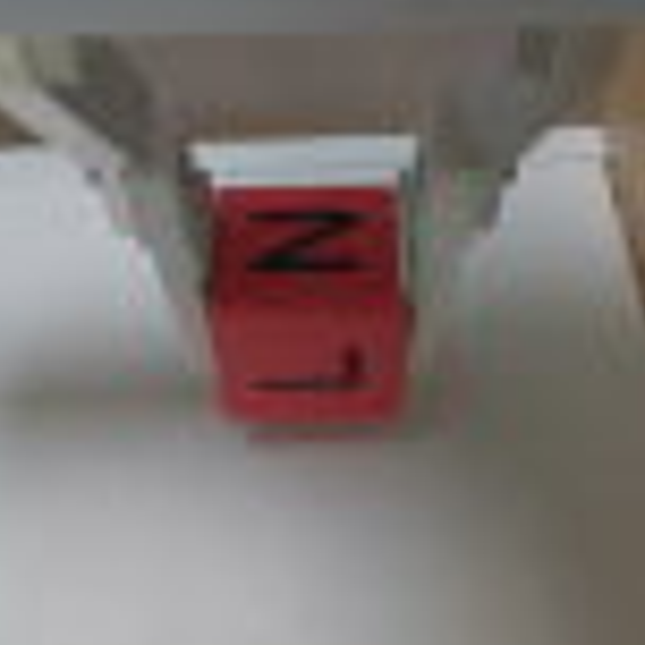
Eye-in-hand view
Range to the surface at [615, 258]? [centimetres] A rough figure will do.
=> Roughly 20 cm.
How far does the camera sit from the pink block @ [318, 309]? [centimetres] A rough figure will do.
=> It's 16 cm away.
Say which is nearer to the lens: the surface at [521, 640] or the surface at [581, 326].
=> The surface at [521, 640] is closer.
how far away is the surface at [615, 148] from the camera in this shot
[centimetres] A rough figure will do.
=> Approximately 21 cm.
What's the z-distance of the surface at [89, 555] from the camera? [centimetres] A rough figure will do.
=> That's 17 cm.
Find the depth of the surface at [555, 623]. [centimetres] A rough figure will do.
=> Close to 16 cm.
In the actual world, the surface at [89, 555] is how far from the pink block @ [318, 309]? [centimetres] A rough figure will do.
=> Looks like 6 cm.
